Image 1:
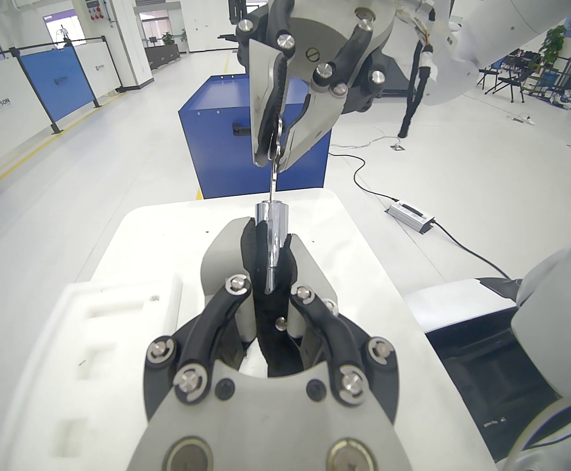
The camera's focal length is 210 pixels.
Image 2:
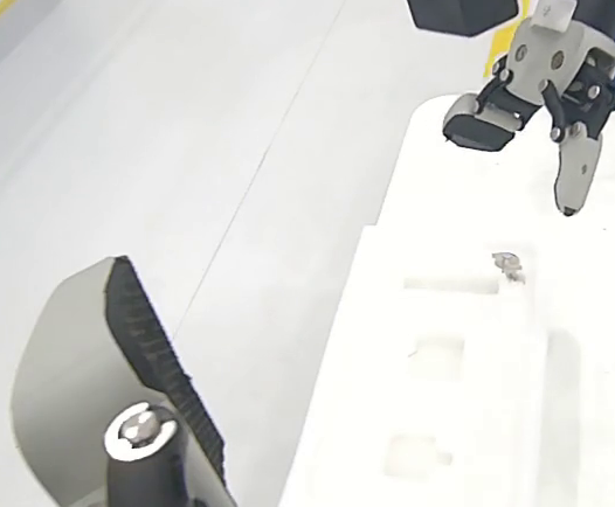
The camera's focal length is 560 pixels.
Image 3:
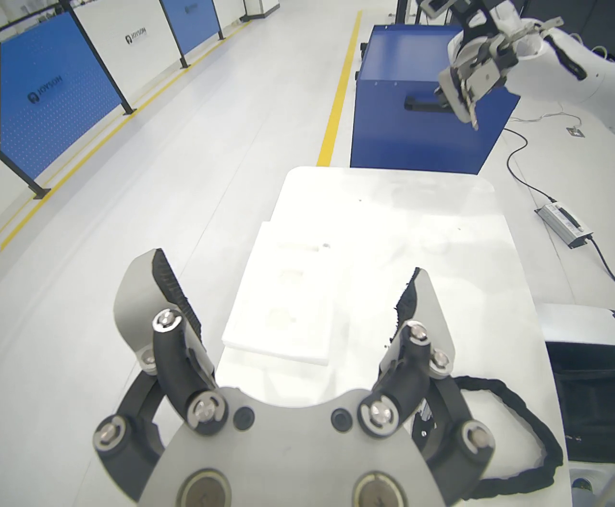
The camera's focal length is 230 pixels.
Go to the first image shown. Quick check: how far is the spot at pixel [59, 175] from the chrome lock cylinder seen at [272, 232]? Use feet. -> Somewhere around 9.8ft.
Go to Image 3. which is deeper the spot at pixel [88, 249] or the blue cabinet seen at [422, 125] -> That would be the spot at pixel [88, 249].
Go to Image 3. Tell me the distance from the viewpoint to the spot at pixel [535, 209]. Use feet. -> Close to 4.1ft.
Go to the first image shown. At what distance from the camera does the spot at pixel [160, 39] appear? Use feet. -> 17.5ft, roughly.
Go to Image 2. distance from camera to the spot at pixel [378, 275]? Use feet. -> 1.9ft or so.
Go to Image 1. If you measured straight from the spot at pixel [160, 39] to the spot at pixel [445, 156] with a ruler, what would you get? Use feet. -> That's roughly 24.0ft.
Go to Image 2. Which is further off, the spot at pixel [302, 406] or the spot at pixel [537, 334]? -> Probably the spot at pixel [302, 406].
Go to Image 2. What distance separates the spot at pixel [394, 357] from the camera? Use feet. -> I'd say 1.7ft.
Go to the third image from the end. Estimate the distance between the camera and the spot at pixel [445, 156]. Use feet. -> It's roughly 6.8ft from the lens.
